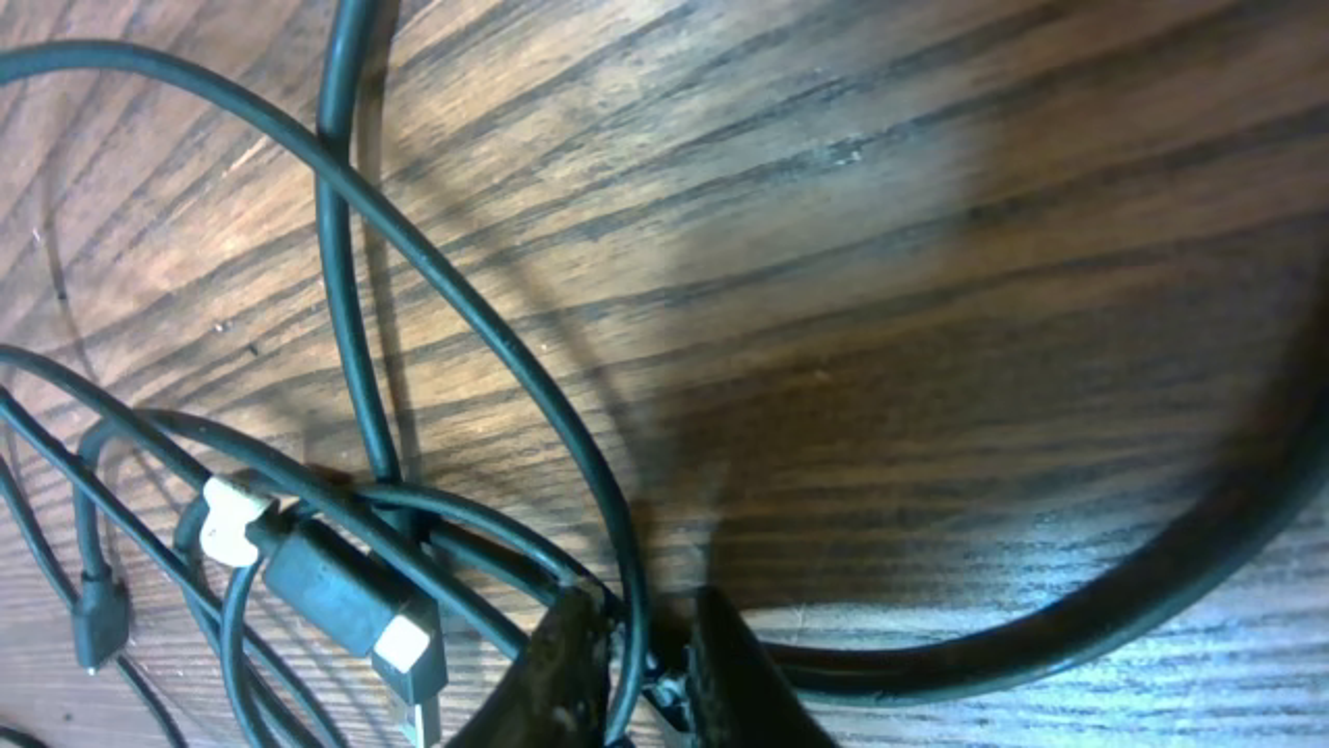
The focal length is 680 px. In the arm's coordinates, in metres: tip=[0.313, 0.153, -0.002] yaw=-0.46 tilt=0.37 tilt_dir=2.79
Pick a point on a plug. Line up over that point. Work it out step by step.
Plug: pixel (104, 601)
Going straight down, the gripper lands at: (659, 614)
Offset right in the image: about -0.160 m
Offset up in the image: about -0.062 m
Image right, in the arm's axes = (cos(yaw), sin(yaw)) = (cos(-0.46), sin(-0.46)) = (0.896, -0.444)
Image up, in the arm's axes = (-sin(yaw), cos(yaw)) = (0.444, 0.896)
Move = offset right * image right + offset up * image up = -0.160 * (0.896, -0.444) + (-0.062) * (0.444, 0.896) = (-0.171, 0.015) m
New position = tip + move = (0.313, 0.153) + (-0.171, 0.015) = (0.142, 0.168) m
Length of the move = sqrt((-0.171)^2 + 0.015^2) = 0.172 m
Lined up to begin with (within 0.02 m)? 0.172 >= 0.02, so no
